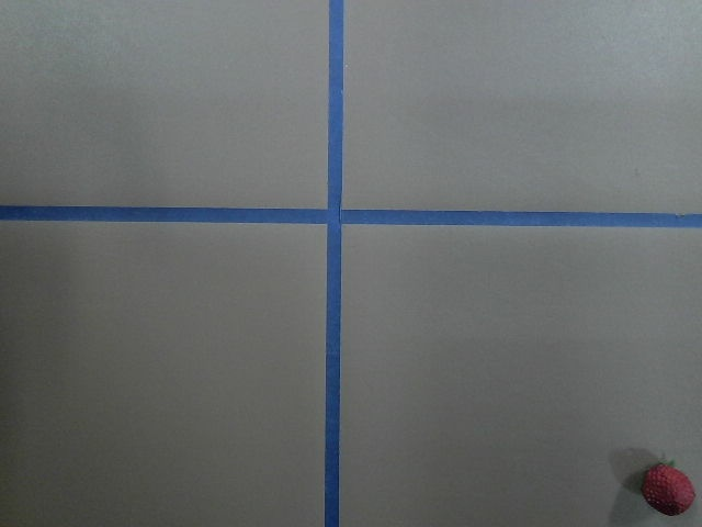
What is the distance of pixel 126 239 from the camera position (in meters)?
0.347

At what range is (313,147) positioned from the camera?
0.344m

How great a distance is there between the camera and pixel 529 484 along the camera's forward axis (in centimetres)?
35.1

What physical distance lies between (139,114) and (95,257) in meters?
0.101

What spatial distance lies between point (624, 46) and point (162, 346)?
1.223 feet

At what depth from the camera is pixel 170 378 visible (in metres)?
0.349

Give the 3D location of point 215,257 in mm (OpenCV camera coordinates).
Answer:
(-92, -6, 347)

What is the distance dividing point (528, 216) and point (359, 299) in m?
0.127

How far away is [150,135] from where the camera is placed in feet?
1.131

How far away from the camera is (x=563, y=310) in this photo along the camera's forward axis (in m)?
0.347

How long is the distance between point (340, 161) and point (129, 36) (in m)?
0.165

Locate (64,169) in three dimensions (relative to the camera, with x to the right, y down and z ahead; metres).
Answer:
(-0.195, -0.066, 0.346)

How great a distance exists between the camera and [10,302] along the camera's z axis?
348 millimetres

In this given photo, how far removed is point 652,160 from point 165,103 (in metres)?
0.331

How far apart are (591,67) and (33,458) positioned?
466 millimetres

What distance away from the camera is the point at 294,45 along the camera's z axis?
34.3 centimetres

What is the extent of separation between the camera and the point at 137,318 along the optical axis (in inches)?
13.71

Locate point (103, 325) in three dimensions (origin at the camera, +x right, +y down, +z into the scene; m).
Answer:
(-0.169, 0.040, 0.348)
